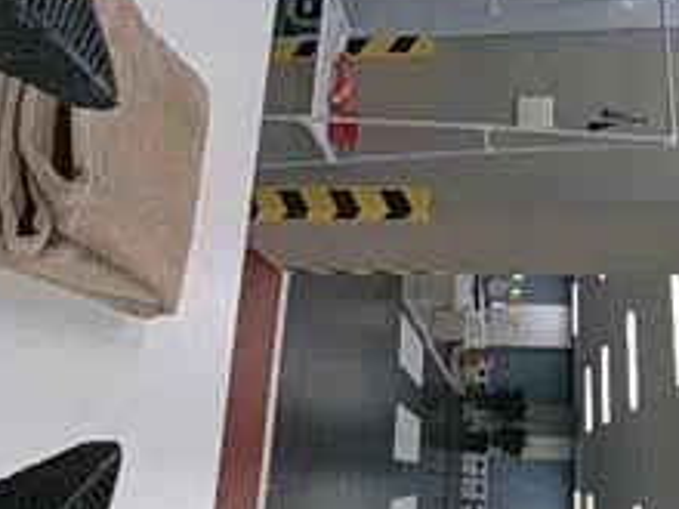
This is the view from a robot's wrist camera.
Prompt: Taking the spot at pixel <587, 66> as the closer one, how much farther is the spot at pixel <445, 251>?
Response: 0.41 meters

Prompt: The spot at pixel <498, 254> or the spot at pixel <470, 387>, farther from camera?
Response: the spot at pixel <470, 387>

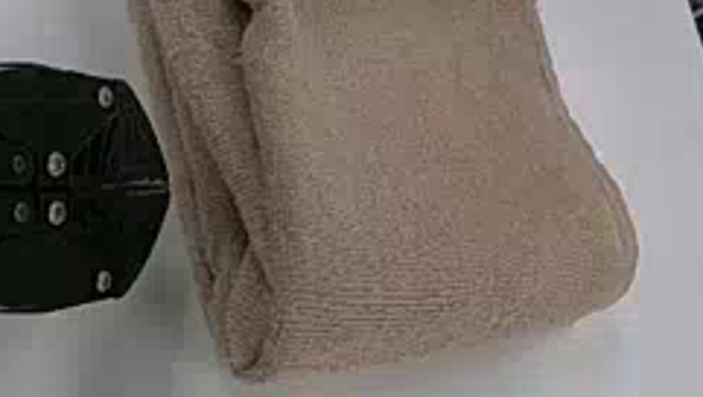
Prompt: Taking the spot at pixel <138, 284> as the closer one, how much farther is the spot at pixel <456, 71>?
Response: 0.05 meters

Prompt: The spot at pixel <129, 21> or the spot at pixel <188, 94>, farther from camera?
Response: the spot at pixel <129, 21>

